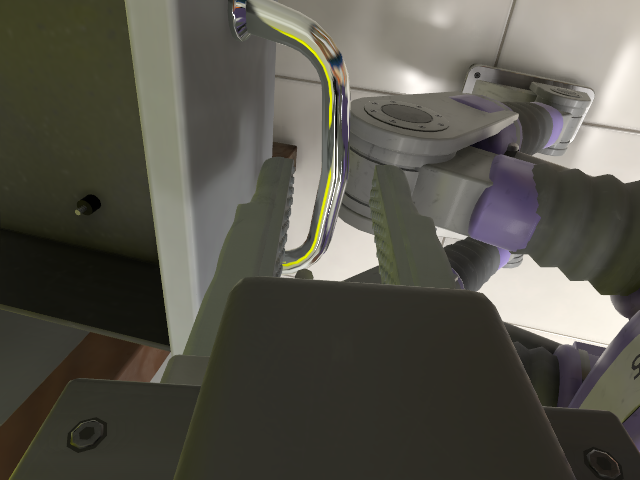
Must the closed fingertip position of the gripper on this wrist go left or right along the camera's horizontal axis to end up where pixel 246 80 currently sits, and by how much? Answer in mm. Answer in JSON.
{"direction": "left", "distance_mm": 34}

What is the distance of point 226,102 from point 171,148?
3.3 cm

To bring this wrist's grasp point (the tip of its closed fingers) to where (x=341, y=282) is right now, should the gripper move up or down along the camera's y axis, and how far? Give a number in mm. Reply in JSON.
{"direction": "down", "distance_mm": 27}

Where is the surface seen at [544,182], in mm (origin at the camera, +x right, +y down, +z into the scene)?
(164, -42, 319)

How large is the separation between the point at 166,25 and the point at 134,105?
0.119m

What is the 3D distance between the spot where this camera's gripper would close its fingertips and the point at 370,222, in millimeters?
199

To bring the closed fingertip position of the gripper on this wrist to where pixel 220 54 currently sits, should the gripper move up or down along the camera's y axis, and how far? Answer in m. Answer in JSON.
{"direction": "up", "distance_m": 0.040}

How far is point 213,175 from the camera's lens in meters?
0.160

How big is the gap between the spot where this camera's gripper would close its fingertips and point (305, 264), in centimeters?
4.8

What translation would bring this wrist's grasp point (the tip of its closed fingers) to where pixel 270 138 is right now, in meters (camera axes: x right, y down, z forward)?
(-0.030, -0.029, 0.054)

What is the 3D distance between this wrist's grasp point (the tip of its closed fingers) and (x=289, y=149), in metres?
0.600

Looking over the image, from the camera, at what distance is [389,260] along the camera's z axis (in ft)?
0.390

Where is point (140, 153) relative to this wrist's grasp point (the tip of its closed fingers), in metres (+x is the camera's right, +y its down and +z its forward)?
(-0.102, -0.025, 0.070)

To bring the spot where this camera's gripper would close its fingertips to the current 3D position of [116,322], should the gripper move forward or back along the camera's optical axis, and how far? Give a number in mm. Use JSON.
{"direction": "forward", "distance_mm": 65}

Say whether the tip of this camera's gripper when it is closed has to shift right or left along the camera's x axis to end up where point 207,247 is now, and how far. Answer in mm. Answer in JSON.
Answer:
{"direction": "left", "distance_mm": 48}

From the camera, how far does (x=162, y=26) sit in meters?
0.118

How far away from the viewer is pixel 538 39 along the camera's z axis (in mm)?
609

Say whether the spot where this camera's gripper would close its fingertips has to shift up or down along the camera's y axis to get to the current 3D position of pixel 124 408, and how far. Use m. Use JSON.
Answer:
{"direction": "down", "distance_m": 0.045}

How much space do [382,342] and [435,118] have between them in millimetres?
345

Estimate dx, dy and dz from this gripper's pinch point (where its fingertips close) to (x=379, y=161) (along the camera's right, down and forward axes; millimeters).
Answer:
(41, -38, 171)
